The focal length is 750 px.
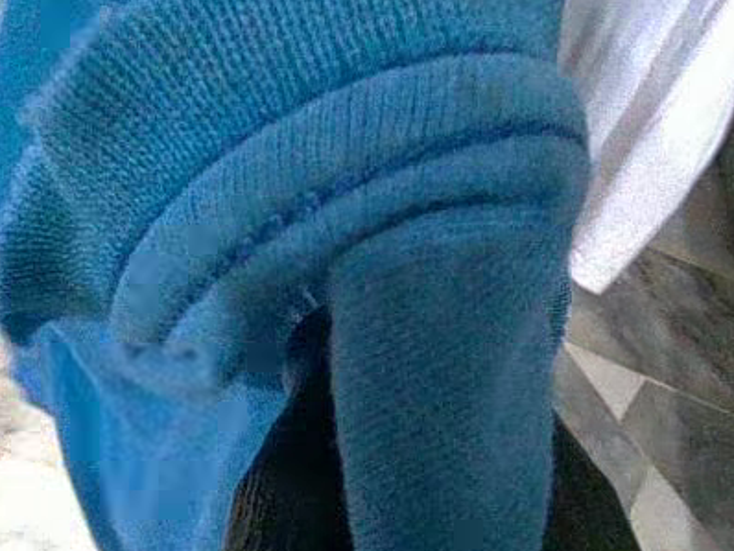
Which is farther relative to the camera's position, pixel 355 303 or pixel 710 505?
pixel 710 505

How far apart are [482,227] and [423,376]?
0.041 ft

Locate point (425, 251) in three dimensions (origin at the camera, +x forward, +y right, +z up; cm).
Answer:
(5.7, 0.4, 0.2)

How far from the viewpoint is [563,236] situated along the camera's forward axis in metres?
0.063

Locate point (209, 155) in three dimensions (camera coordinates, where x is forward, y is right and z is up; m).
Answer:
(0.065, -0.014, 0.010)

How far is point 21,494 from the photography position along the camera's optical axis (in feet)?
2.572

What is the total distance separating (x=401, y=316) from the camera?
0.186 ft

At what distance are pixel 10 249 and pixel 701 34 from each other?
53.7 cm

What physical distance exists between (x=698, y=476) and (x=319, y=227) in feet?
3.542

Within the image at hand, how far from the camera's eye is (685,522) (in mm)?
954

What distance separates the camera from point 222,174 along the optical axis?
65mm

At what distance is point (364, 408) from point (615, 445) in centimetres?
103.1

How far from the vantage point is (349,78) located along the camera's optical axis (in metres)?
0.061

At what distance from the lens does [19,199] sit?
0.085 metres

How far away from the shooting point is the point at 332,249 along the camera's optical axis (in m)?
0.061

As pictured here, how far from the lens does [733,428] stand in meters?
1.077

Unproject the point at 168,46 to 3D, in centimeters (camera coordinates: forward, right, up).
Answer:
(6.4, -1.7, 2.0)

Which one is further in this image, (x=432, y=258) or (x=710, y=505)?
(x=710, y=505)
